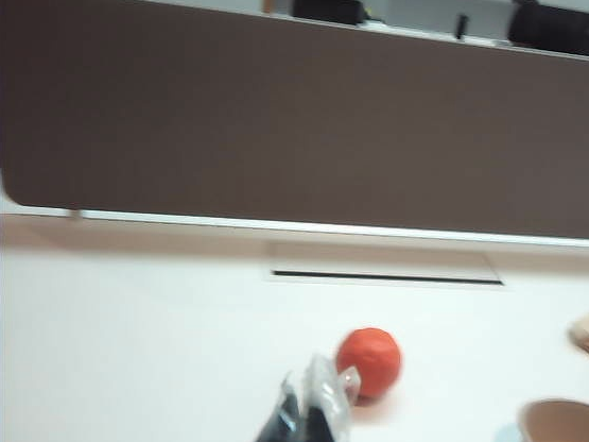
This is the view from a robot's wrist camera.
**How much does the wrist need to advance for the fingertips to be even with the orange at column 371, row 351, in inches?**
The orange at column 371, row 351: 12.2 inches.

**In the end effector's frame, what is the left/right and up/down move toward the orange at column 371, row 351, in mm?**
You'd move 33 millimeters to the right and 284 millimeters down.

